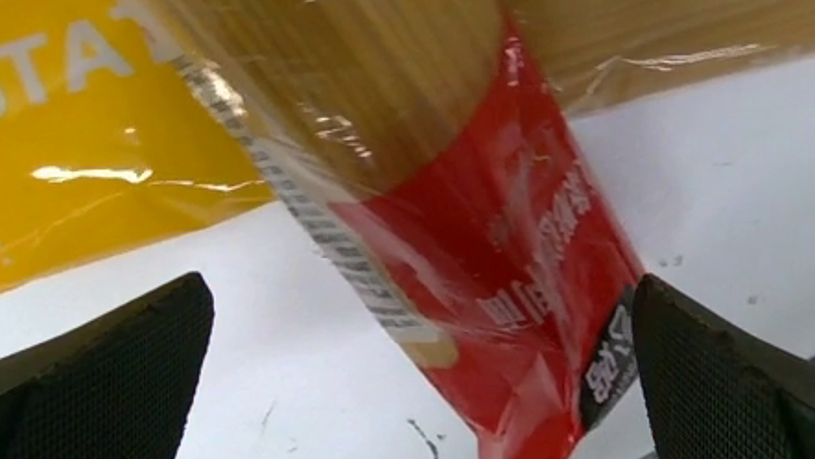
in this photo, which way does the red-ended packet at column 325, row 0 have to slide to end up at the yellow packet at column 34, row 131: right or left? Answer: left
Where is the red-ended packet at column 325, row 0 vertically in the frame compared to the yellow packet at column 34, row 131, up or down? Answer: up
